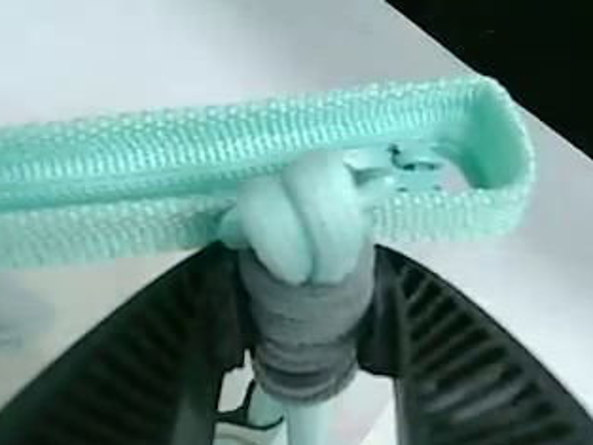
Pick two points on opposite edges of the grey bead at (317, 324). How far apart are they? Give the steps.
Actual span ~ 1.5 cm
Endpoints: (254, 329), (362, 322)
Span in pixels = sqrt((362 - 254)**2 + (329 - 322)**2) = 108 px
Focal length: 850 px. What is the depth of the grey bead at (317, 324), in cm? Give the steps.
Depth = focal length * actual span / span in pixels = 850 * 1.5 / 108 = 11.8 cm
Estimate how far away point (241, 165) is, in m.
0.128
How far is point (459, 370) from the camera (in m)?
0.103
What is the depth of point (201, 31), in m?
0.458
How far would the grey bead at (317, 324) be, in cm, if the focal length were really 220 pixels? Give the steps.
Depth = focal length * actual span / span in pixels = 220 * 1.5 / 108 = 3.1 cm
